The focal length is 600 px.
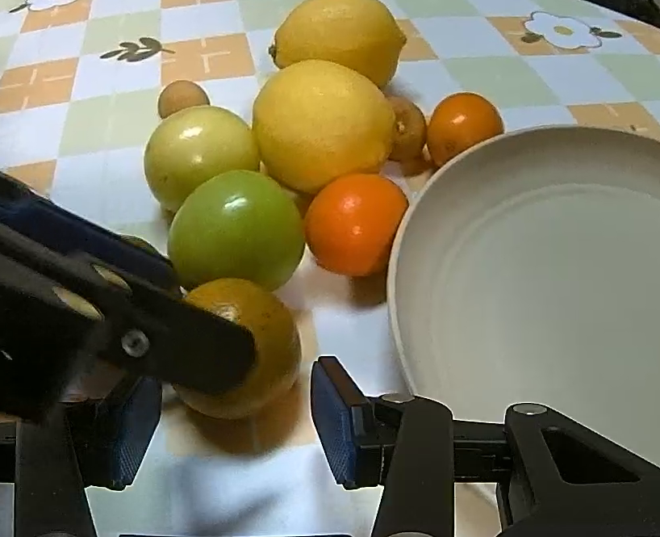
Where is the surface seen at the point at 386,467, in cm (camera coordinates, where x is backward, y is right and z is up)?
(-10.5, 1.1, -3.6)

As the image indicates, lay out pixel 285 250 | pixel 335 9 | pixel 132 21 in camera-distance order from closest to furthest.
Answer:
pixel 285 250 < pixel 335 9 < pixel 132 21

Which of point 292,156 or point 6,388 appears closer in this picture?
point 6,388

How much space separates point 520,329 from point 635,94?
0.204 metres

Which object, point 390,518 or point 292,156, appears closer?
point 390,518

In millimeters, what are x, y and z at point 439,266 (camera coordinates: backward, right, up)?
(-225, 41, 0)

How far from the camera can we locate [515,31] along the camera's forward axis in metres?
0.371

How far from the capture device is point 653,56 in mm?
359

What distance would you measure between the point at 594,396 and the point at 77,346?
0.177m

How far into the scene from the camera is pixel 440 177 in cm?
23.2

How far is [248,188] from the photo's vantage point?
0.207 meters

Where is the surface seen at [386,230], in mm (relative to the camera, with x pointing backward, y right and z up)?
(-216, 20, 13)

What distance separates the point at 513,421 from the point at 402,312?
10.1 cm

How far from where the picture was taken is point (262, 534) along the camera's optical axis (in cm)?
17.1

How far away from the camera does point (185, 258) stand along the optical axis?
202 mm

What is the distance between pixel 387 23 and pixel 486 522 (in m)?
0.227

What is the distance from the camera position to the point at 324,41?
273 mm

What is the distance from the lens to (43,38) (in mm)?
372

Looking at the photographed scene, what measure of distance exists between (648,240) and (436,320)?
11.0 cm

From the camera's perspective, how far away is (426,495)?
7.4cm

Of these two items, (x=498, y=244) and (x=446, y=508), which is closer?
(x=446, y=508)

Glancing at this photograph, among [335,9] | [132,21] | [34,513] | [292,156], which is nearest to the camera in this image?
[34,513]
